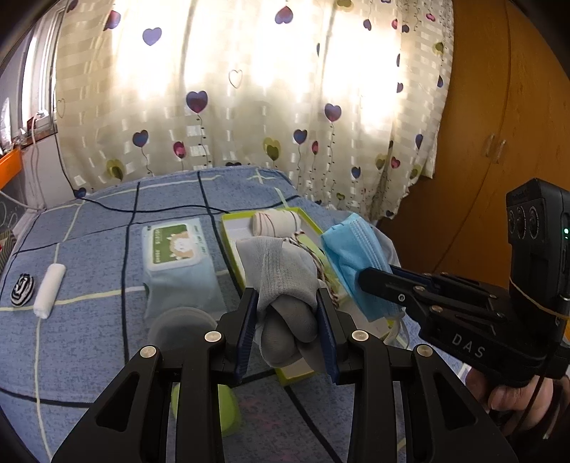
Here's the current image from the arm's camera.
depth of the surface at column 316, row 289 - 10.9 cm.
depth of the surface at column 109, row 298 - 22.3 cm.
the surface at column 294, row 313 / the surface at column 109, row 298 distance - 28.0 cm.
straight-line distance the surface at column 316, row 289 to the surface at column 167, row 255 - 18.5 cm.
